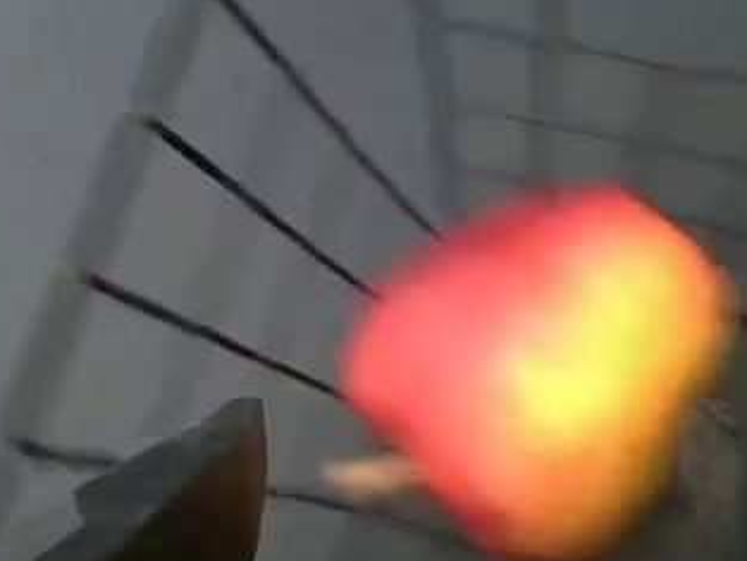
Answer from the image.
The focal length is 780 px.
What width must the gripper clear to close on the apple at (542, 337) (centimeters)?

7.0

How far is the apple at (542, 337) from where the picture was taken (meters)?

0.154

